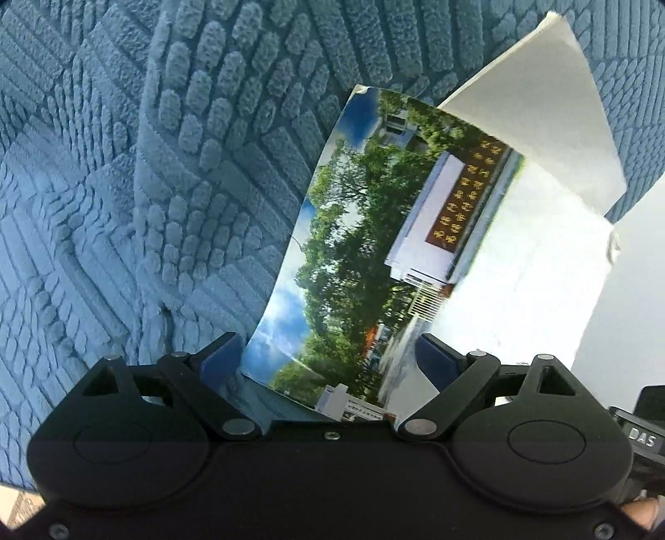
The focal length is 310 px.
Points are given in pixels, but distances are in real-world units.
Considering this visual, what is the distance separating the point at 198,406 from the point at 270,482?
0.030 meters

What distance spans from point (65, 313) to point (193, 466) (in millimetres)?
145

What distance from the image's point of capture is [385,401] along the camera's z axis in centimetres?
14.2

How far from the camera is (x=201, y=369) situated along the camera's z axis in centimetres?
9.7

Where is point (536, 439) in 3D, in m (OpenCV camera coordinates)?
(0.044, 0.038, 0.045)

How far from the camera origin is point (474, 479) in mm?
40

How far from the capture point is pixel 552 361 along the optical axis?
7.8 cm

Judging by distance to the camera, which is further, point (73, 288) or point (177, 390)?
point (73, 288)

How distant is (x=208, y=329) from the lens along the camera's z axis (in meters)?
0.160

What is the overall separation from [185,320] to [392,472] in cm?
14.2

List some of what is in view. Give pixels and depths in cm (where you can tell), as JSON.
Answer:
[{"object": "blue textured mat", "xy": [146, 187]}, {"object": "white sheet", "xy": [553, 104], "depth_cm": 12.2}]

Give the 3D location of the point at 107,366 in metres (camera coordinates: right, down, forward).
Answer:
(-0.067, 0.034, 0.076)

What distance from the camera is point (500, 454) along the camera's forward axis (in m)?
0.044

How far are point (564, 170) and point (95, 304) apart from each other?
301 mm

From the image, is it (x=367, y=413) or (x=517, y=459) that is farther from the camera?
(x=367, y=413)

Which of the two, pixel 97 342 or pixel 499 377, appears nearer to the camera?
pixel 499 377

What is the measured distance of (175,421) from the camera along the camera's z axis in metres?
0.056

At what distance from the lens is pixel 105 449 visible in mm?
42
